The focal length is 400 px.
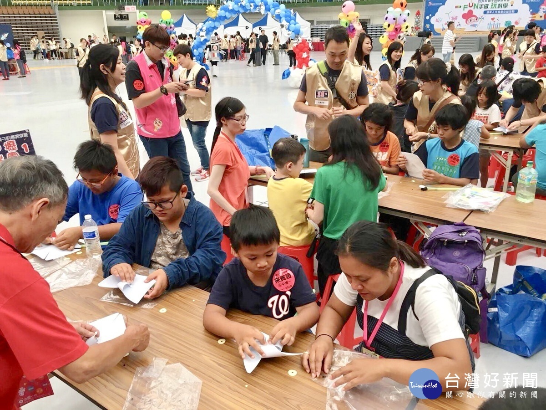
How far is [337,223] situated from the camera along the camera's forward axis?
2189 millimetres

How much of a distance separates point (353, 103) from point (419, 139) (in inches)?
24.7

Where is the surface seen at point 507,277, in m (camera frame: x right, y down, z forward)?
(1.62, 0.50, 2.77)

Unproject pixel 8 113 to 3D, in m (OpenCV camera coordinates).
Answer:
(-5.27, -1.82, 7.97)

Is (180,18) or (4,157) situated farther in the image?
(180,18)

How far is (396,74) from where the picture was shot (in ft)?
17.6

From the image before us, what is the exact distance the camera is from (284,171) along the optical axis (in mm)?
2486

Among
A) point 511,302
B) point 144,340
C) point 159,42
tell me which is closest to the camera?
point 144,340

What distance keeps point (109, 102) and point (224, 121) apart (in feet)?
2.37

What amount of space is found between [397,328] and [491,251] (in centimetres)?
134

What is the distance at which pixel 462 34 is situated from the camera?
61.3 ft

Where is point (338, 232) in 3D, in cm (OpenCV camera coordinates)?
(36, 15, 220)

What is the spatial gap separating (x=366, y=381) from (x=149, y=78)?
2618mm

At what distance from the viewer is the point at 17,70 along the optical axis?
1584 centimetres

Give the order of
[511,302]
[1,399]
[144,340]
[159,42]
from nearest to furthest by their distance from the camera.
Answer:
[1,399], [144,340], [511,302], [159,42]

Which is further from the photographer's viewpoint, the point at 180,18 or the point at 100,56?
the point at 180,18

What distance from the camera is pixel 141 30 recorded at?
11.8 m

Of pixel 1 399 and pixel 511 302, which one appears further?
pixel 511 302

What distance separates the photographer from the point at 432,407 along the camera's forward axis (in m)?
1.00

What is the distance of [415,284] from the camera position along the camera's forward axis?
119cm

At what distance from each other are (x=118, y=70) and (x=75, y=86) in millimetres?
10806

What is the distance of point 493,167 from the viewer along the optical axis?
4.64 meters

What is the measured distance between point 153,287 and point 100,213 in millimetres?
832
